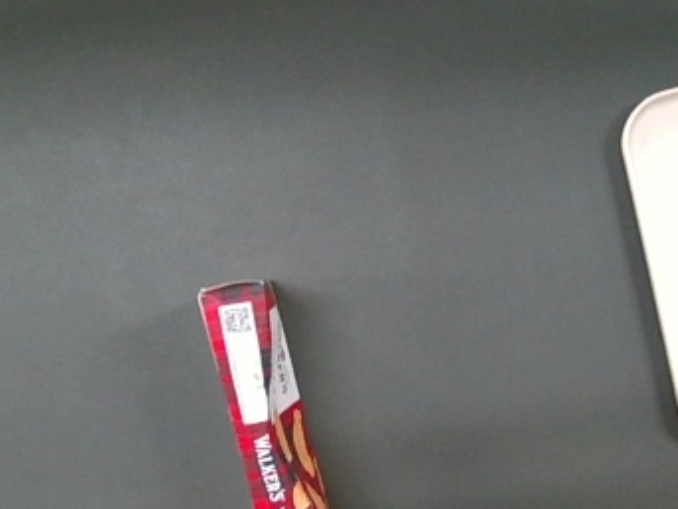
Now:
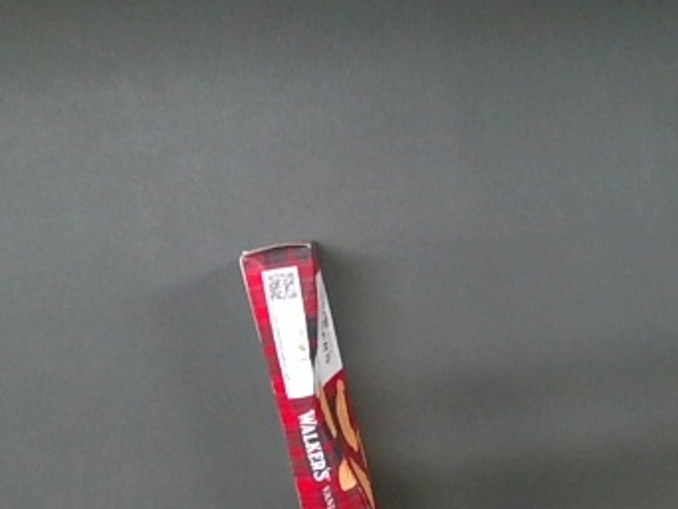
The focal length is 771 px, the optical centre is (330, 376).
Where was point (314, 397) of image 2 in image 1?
[268, 422]
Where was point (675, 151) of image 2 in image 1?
[601, 195]
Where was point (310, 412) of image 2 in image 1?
[265, 437]
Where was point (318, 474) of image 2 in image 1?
[273, 495]
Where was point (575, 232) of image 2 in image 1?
[513, 269]
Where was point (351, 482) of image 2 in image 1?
[305, 503]
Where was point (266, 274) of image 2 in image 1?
[222, 309]
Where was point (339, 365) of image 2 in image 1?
[297, 396]
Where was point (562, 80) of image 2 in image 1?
[496, 131]
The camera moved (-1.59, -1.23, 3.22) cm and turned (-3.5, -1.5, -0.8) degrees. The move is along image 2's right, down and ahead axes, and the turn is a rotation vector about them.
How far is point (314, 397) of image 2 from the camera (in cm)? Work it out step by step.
Match in image 1: (268, 422)
Lens distortion: small
Without the rotation = (268, 422) rotated by (3.5, 1.5, 0.8) degrees = (288, 374)
Parallax in x = 288 - 314 = -26 px
Pixels from centre = 288 - 330 = -42 px
Depth = (focal length · move right - pixels from centre · move ahead) / parallax = (771 · (-1.59) - (-42) · 3.22) / (-26) = (-1225.89 - (-135.24)) / (-26) = -1090.65 / (-26) = 41.9 cm
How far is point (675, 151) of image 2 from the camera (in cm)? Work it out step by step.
Match in image 1: (601, 195)
Lens distortion: small
Without the rotation = (601, 195) rotated by (3.5, 1.5, 0.8) degrees = (631, 147)
Parallax in x = 631 - 675 = -44 px
Pixels from centre = 631 - 330 = 301 px
Depth = (focal length · move right - pixels from centre · move ahead) / parallax = (771 · (-1.59) - 301 · 3.22) / (-44) = (-1225.89 - 969.22) / (-44) = -2195.11 / (-44) = 49.9 cm
